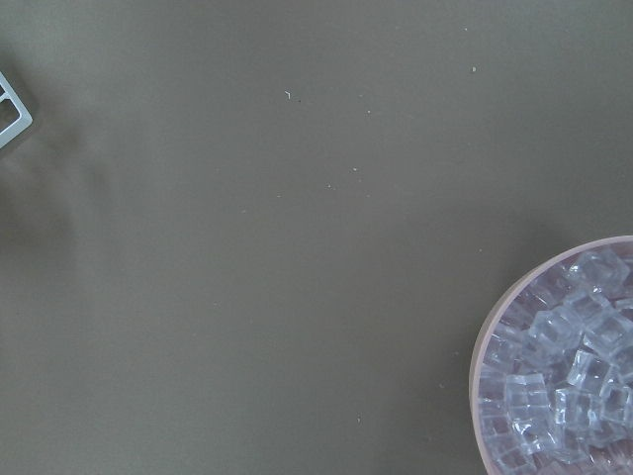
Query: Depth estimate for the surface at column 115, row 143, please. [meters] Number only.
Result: 0.391
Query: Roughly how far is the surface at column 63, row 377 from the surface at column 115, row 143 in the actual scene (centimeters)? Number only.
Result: 20.1
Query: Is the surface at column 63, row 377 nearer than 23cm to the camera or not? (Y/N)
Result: N.
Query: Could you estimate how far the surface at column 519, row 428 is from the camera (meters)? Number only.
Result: 0.297
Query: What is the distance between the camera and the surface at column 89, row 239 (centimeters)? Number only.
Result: 38.9
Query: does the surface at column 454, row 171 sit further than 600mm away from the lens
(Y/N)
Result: N.
